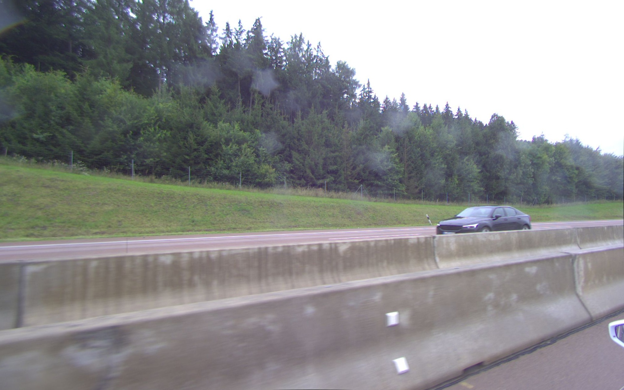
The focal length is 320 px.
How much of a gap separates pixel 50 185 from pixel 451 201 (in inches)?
1834

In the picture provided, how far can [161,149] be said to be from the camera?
32701 mm

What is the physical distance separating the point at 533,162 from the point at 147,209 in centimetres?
6948

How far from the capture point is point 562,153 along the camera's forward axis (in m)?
69.1

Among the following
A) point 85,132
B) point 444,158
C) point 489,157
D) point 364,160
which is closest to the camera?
point 85,132

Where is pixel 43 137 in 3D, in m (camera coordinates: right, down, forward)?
(-23.66, -4.97, 27.89)

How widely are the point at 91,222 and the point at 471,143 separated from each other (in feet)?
191

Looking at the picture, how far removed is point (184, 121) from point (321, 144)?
16.7 meters

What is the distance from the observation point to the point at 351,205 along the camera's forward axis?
1305 inches

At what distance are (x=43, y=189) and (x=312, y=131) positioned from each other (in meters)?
26.8

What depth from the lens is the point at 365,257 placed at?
17.4ft

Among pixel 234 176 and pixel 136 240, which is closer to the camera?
pixel 136 240

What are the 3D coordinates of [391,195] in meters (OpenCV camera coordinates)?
(10.84, -0.23, 44.99)

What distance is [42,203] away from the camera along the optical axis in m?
20.7

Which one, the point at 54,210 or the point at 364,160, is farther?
the point at 364,160

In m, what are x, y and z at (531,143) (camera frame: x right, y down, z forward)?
(42.87, -10.24, 63.05)

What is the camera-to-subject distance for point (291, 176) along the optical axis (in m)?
40.4

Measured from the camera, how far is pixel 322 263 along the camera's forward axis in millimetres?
4867

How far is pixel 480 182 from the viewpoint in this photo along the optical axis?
5764 centimetres

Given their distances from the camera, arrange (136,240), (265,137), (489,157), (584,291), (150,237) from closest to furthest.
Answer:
(584,291)
(136,240)
(150,237)
(265,137)
(489,157)

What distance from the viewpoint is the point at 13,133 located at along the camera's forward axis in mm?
28489

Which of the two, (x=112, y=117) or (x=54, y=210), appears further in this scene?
(x=112, y=117)

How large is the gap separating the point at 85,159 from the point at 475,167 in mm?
53009
